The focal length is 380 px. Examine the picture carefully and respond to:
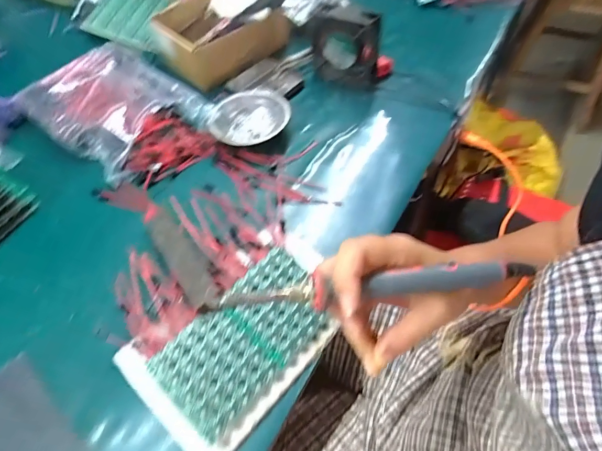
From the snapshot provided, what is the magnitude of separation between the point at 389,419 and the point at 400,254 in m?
0.255

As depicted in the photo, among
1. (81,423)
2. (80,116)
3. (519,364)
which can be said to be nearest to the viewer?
(519,364)

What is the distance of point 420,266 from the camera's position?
26.1cm

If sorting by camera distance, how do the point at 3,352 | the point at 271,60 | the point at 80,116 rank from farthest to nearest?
the point at 271,60 → the point at 80,116 → the point at 3,352

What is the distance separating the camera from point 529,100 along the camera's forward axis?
1665mm

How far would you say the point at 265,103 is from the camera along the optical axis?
0.655 meters

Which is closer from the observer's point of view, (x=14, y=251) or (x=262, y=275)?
(x=262, y=275)

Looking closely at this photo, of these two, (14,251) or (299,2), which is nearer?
(14,251)

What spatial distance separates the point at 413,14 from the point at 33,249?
84.7 centimetres

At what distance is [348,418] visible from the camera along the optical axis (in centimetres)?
48.4

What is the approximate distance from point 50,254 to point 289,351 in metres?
0.364

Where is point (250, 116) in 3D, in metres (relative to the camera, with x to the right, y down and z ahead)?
(-0.087, -0.188, 0.650)

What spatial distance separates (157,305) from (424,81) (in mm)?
594

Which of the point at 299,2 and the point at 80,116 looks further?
the point at 299,2

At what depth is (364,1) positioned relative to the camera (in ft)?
2.791

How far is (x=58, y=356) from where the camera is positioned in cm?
44.3

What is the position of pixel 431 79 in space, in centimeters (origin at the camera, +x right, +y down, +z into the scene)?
(24.3, -27.2, 70.0)

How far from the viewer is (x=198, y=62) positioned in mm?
689

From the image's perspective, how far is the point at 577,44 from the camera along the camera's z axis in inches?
62.29

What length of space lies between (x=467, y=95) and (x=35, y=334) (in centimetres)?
76.2

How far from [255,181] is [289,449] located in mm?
367

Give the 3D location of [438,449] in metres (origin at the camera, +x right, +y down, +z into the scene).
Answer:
(0.132, 0.215, 0.359)

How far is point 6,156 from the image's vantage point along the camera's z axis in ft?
2.059
